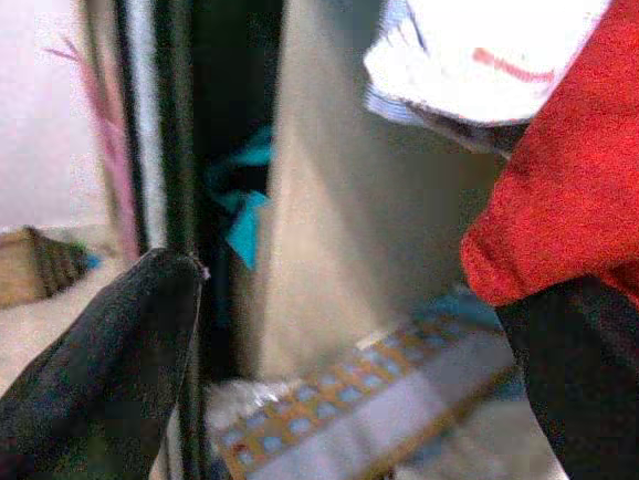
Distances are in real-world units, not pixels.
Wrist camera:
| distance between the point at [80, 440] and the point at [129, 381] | 0.5 in |
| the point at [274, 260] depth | 21.7 in |
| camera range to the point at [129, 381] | 2.7 in |
